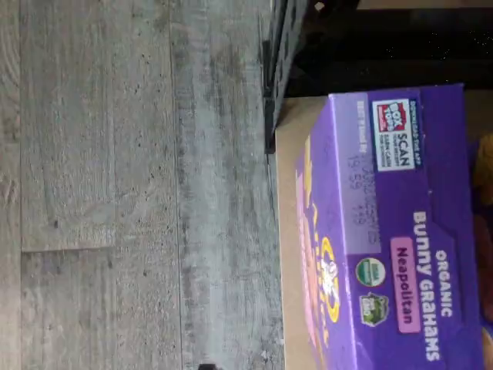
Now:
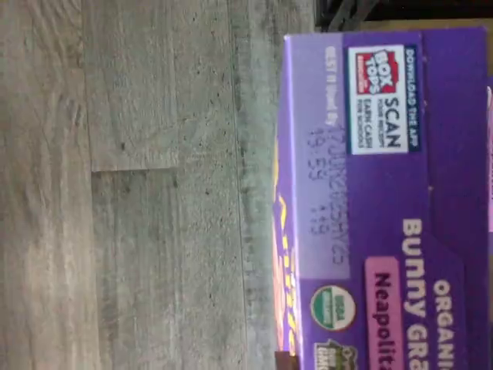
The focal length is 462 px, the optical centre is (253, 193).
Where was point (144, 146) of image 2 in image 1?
[78, 223]
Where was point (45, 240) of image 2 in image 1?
out of view
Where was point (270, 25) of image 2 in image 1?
[216, 96]
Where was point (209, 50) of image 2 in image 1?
[151, 122]
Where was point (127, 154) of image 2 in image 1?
[60, 232]
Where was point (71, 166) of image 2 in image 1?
[0, 245]
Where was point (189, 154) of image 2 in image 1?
[127, 232]
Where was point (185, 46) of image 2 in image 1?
[125, 119]
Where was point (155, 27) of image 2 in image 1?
[95, 99]
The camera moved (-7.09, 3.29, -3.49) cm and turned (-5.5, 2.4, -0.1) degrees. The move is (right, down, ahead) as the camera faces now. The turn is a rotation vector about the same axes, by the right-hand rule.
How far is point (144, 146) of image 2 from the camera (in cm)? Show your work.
Match in image 1: (78, 223)
Lens distortion: small
Corrected for the turn = (78, 223) rotated by (5.5, -2.4, 0.1) degrees = (56, 178)
Shift in x = 56 - 144 = -88 px
Pixels from centre = 56 - 253 = -197 px
Depth = (focal length × move right - pixels from centre × move ahead) / shift = (462 × (-7.09) - (-197) × (-3.49)) / (-88) = (-3275.58 - 687.53) / (-88) = -3963.11 / (-88) = 45.0 cm
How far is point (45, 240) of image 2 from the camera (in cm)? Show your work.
Match in image 1: out of view, so can't triangulate
Estimated depth ≈ 44.9 cm
